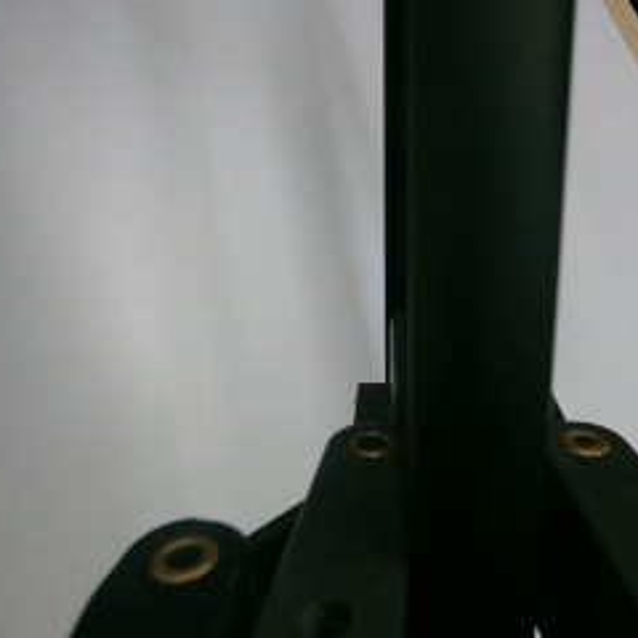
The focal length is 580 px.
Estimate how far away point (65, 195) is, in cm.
20.0
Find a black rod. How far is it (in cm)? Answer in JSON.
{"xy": [487, 46], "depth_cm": 4.3}
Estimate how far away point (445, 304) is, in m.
0.049
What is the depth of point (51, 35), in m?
0.228
